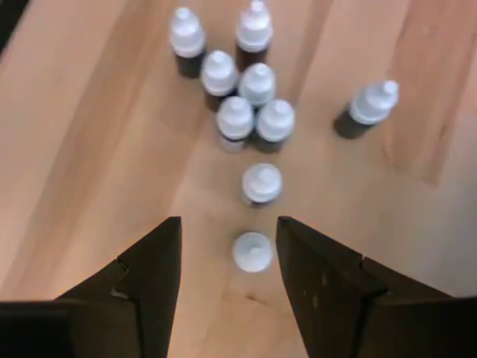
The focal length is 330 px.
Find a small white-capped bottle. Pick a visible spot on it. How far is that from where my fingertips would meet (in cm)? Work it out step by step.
Where the fingertips would meet: pixel (236, 235), depth ≈ 10.9 cm
Small white-capped bottle: pixel (187, 31), depth ≈ 15.9 cm
Forward = object depth - fingertip depth = 15.9 - 10.9 = 5.0 cm
Right of the fingertips ≈ -1.9 cm
Down from the fingertips ≈ -9.1 cm
Distance = √(forward² + right² + down²) = √(5.0² + (-1.9)² + (-9.1)²) = 10.6 cm
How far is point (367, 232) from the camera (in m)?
0.175
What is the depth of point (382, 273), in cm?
6.8
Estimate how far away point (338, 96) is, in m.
0.190
